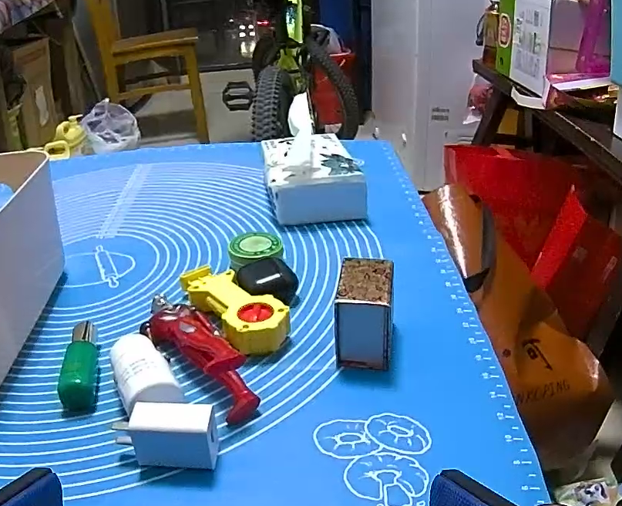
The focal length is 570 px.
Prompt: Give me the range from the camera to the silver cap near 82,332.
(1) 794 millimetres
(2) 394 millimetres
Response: (2)

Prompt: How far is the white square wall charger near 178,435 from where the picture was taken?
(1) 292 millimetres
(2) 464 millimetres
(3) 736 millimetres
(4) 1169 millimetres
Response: (1)

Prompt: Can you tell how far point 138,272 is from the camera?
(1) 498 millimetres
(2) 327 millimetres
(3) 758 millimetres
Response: (1)

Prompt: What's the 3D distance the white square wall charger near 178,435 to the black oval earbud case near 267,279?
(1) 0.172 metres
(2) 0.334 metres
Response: (1)

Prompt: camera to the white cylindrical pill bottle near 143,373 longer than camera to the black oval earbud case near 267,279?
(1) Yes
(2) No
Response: (2)

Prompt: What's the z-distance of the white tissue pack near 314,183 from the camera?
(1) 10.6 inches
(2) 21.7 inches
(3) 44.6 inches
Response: (2)

